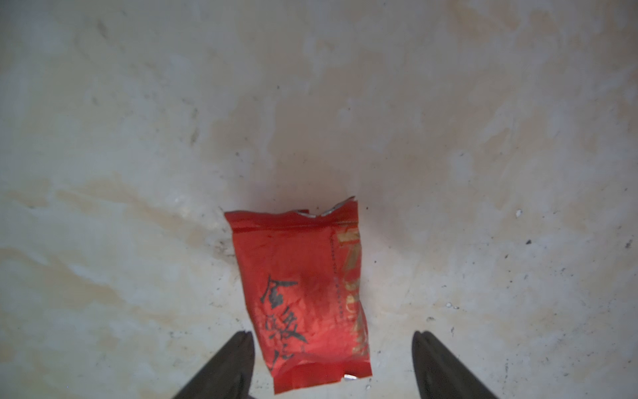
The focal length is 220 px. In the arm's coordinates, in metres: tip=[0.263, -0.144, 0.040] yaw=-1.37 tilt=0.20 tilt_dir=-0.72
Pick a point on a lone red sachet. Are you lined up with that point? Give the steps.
Lone red sachet: pixel (303, 294)
Spot straight below the gripper: (325, 329)
Gap right in the image ≈ -0.009 m
Gap up in the image ≈ 0.017 m
Image right, in the arm's axes = (cos(yaw), sin(yaw)) = (cos(-1.37), sin(-1.37)) = (0.199, -0.980)
Image up, in the arm's axes = (-sin(yaw), cos(yaw)) = (0.980, 0.199)
Move = gap right × image right + gap up × image up = -0.009 × (0.199, -0.980) + 0.017 × (0.980, 0.199) = (0.015, 0.012) m
Goal = tip + move = (0.263, -0.144) + (0.015, 0.012) = (0.278, -0.132) m
Length of the move = √(0.015² + 0.012²) = 0.019 m
Lined up (within 0.02 m)? 0.019 < 0.02, so yes
